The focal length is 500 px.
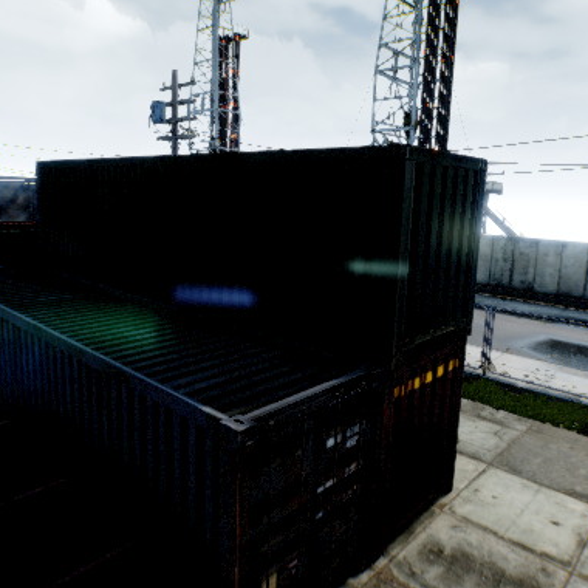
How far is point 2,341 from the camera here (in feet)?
32.2

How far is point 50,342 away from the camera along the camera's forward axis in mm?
8104

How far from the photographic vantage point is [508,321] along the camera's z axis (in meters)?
23.1

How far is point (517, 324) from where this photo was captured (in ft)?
74.2

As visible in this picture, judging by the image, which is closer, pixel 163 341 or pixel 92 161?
pixel 163 341

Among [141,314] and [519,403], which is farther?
[519,403]

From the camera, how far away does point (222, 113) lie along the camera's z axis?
62.0 metres

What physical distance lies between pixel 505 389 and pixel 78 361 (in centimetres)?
1209

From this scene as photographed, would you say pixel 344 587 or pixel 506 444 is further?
pixel 506 444

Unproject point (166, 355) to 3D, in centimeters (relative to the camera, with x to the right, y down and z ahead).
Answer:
(-191, 90, 750)

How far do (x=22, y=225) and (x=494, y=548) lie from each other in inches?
1195

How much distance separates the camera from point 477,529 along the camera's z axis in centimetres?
817

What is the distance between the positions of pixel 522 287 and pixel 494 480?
19.9 meters

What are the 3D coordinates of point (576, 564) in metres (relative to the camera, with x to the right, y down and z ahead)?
(4.25, 4.05, 7.46)

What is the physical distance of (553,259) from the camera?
25.8m

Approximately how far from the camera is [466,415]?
40.8ft

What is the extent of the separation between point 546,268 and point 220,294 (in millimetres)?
22430

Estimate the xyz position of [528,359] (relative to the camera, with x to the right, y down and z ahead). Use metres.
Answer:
(8.07, 2.23, 16.92)

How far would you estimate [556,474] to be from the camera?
987 centimetres

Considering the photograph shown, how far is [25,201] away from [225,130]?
2647 cm

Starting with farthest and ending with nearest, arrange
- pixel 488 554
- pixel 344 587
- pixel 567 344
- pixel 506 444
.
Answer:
pixel 567 344, pixel 506 444, pixel 488 554, pixel 344 587

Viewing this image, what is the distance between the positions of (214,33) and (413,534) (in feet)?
228

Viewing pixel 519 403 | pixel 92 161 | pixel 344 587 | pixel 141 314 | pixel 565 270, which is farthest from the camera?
pixel 565 270
